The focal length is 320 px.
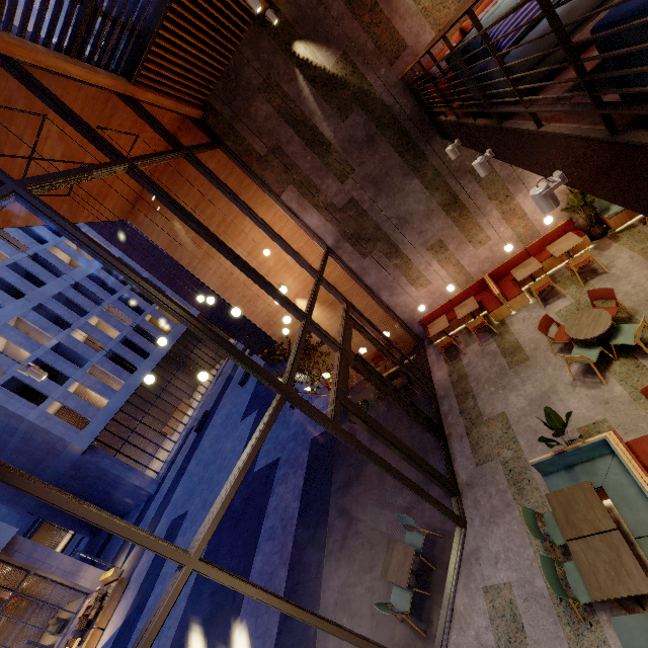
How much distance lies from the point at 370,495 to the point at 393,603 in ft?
8.88

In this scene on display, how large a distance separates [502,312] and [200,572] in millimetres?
8850

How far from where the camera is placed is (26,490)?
3006 millimetres

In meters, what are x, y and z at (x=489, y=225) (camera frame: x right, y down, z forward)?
(4.55, -2.72, 8.91)

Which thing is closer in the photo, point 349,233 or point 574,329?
point 574,329

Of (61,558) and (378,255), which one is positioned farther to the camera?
(61,558)

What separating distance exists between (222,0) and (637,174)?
821 centimetres

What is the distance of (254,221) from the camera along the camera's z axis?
7512 millimetres

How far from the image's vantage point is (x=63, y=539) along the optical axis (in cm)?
4153

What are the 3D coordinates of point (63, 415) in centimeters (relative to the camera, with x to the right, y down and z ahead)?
(-2399, 843, 2981)

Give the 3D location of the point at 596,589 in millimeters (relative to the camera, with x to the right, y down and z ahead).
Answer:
(3290, 3204, 3906)

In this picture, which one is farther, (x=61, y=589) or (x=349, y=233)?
(x=61, y=589)

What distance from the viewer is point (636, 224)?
7859 mm

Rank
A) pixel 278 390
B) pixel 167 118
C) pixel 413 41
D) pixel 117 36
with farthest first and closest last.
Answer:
pixel 167 118
pixel 413 41
pixel 117 36
pixel 278 390

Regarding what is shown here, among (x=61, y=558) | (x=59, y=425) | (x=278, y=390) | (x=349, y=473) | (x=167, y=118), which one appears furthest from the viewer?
(x=59, y=425)

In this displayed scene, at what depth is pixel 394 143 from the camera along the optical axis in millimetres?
8117

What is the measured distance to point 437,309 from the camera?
10406 mm

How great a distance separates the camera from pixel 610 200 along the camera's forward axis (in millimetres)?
2447

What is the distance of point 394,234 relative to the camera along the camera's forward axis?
9352 mm

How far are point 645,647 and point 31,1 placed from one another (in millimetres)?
11114

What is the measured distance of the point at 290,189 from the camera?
9.02 meters

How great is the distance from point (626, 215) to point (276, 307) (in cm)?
983

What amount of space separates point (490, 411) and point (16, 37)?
420 inches
